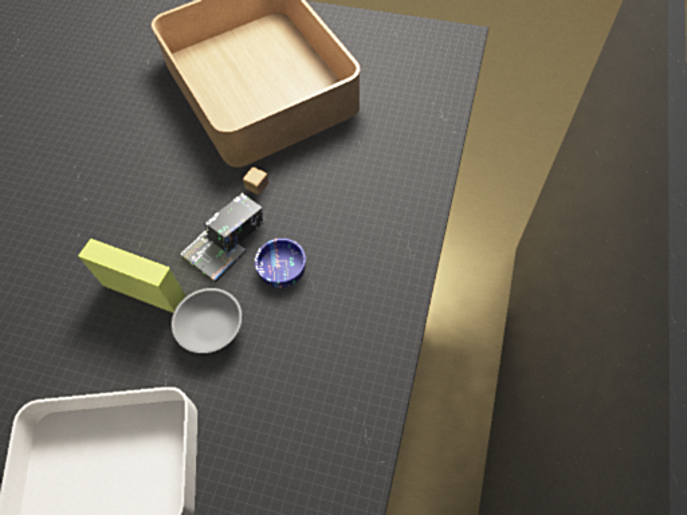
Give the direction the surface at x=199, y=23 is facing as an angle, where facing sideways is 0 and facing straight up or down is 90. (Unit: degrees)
0°
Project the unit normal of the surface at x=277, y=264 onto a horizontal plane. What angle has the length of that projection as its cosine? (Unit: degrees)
90°
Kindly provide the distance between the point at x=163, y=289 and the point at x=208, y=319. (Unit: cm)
8 cm
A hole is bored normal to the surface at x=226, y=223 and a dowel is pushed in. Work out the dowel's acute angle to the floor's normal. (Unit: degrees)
9°
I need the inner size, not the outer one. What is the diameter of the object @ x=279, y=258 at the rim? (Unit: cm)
7 cm
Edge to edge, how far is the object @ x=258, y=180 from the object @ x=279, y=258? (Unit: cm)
10 cm
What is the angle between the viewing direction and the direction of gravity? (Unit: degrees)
30°
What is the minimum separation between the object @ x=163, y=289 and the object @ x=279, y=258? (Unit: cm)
10 cm
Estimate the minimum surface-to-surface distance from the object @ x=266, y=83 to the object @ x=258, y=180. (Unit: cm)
3 cm
